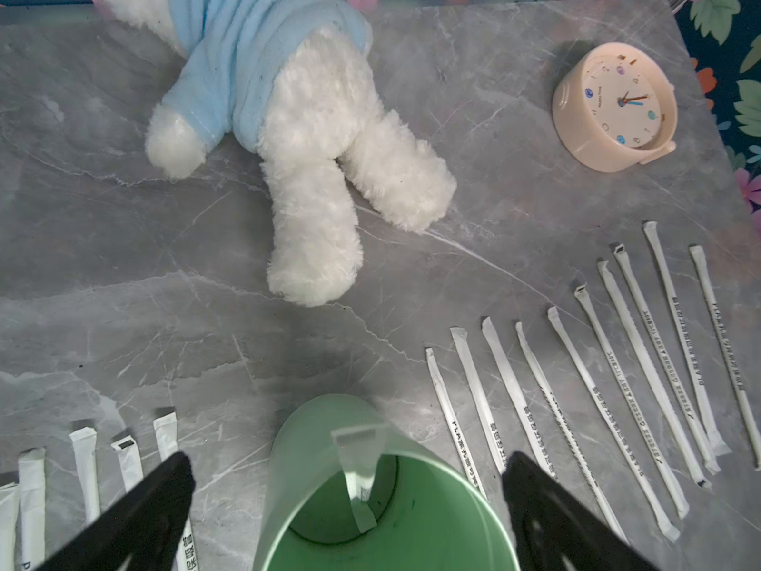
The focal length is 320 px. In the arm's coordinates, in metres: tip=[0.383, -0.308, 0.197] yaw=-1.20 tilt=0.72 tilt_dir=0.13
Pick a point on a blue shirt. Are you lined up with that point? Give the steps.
Blue shirt: at (240, 38)
Going straight down, the gripper lands at: (310, 404)
Error right in the image ≈ -0.057 m
Error up in the image ≈ 0.214 m
Image right, in the arm's axes = (cos(yaw), sin(yaw)) = (cos(-1.20), sin(-1.20)) = (0.362, -0.932)
Image up, in the arm's axes = (-sin(yaw), cos(yaw)) = (0.932, 0.362)
Move = error right × image right + error up × image up = -0.057 × (0.362, -0.932) + 0.214 × (0.932, 0.362) = (0.179, 0.131) m
Target = tip + move = (0.383, -0.308) + (0.179, 0.131) = (0.562, -0.177) m
Distance to move = √(0.179² + 0.131²) = 0.222 m
Lined up (within 0.02 m)? 0.222 ≥ 0.02, so no
